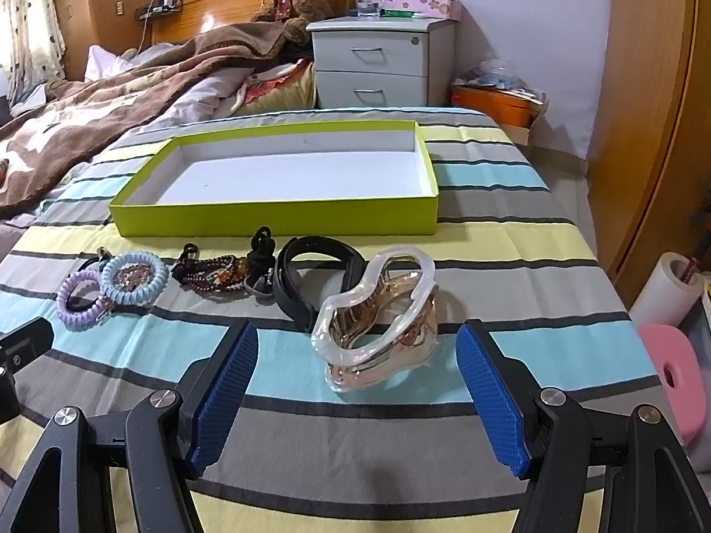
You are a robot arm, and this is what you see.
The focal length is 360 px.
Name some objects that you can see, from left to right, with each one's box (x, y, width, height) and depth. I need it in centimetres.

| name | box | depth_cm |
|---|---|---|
| purple coil hair tie | [55, 269, 58, 60] | 20.2 |
| black hair tie | [66, 247, 46, 66] | 21.6 |
| blue coil hair tie | [100, 251, 69, 55] | 21.7 |
| green shallow box | [110, 120, 329, 117] | 33.4 |
| brown beaded bracelet | [171, 227, 104, 70] | 22.0 |
| black wristband | [273, 236, 94, 97] | 19.3 |
| gray nightstand | [308, 17, 148, 91] | 103.8 |

